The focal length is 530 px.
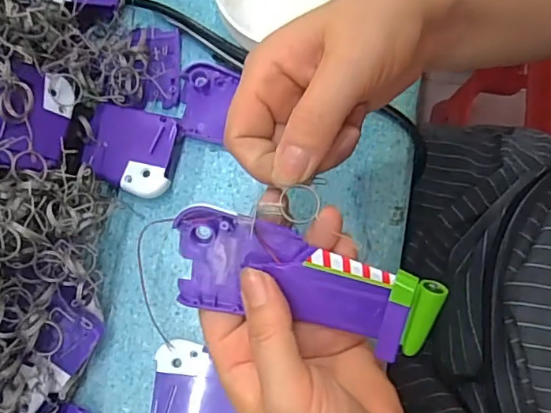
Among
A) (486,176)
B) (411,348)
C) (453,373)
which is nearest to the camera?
(411,348)

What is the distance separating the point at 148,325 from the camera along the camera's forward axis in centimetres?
31.9

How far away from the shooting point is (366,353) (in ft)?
0.86

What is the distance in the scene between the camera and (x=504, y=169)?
46.3 centimetres

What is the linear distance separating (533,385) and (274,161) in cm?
21.5

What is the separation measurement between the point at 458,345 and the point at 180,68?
0.942 ft

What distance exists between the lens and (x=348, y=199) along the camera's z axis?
1.132 feet

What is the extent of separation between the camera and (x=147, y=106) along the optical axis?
1.186 feet

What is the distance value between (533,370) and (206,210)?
0.22 m

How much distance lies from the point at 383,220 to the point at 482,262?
0.12m

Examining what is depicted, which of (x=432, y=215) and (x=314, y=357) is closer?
(x=314, y=357)

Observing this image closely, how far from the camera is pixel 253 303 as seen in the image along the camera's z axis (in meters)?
0.24

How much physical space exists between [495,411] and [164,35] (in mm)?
342

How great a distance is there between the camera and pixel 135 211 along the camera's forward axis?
0.34 m

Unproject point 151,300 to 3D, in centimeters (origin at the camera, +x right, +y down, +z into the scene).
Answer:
(-7.7, 5.8, 32.3)

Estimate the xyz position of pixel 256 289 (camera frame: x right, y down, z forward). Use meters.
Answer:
(-0.009, 0.038, 0.240)

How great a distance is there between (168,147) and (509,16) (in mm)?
202

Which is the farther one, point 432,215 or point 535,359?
point 432,215

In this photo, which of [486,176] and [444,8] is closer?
[444,8]

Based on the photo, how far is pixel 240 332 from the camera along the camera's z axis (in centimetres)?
25.4

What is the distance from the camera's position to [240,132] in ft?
0.81

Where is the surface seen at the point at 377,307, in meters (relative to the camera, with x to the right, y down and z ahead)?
(0.046, 0.047, 0.247)

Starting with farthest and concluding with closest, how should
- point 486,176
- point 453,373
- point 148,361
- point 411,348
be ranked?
point 486,176 → point 453,373 → point 148,361 → point 411,348
